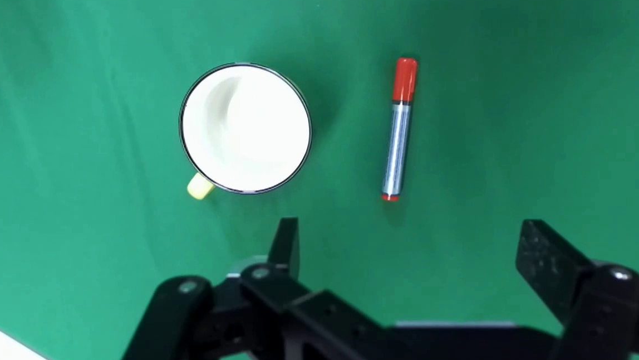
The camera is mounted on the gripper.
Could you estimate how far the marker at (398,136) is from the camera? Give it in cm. About 36.7 centimetres.
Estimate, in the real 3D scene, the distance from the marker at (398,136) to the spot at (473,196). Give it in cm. About 10.2 centimetres.
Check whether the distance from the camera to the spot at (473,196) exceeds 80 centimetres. No.
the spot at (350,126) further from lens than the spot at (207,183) Yes.
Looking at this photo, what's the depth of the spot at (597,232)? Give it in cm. About 40.3 centimetres.
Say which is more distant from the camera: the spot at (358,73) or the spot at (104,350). The spot at (104,350).
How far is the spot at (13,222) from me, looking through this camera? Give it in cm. About 41.5 centimetres.
